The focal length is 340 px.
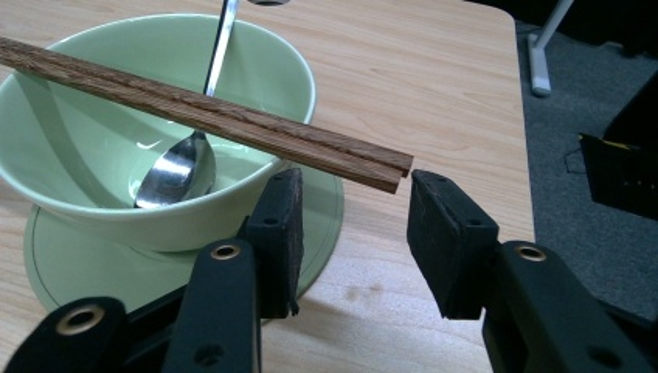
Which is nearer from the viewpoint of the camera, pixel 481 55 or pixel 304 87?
pixel 304 87

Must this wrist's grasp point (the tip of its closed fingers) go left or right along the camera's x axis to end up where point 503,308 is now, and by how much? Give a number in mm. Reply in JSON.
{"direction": "right", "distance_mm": 26}

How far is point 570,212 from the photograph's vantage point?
1019mm

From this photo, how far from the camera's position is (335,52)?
287 millimetres

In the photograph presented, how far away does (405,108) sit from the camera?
9.75 inches

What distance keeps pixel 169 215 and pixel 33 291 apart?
101 millimetres

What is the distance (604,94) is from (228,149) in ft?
5.854

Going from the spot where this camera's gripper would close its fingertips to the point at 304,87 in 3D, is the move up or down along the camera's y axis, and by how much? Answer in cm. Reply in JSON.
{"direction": "up", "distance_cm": 4.9}

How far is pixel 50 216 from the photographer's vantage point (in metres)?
0.168

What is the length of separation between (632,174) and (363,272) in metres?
1.374

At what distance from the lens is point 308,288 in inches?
6.25

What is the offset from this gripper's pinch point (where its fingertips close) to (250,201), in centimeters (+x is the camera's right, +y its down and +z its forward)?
(-3.3, -0.2, -0.6)

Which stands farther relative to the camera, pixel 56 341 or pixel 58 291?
pixel 58 291

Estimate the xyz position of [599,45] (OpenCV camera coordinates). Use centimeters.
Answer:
(137.7, -71.2, 169.9)

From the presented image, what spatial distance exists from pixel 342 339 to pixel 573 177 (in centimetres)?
126.0

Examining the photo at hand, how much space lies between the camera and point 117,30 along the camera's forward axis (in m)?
0.161

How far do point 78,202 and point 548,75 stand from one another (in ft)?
5.602

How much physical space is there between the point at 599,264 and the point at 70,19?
3.957 ft

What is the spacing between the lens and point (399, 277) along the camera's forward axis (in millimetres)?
166

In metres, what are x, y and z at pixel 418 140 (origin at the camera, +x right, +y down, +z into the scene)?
(0.060, -0.031, 0.227)

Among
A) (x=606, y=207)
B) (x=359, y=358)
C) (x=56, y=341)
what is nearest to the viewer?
(x=56, y=341)

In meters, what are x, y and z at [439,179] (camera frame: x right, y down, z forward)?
(0.032, -0.002, 0.096)

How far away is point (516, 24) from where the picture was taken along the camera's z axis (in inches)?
70.16

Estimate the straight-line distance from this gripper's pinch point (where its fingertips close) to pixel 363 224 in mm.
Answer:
73

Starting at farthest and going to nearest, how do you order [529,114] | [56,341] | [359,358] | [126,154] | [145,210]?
[529,114], [126,154], [359,358], [145,210], [56,341]

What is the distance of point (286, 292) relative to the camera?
7.6 cm

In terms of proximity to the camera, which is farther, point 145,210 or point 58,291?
point 58,291
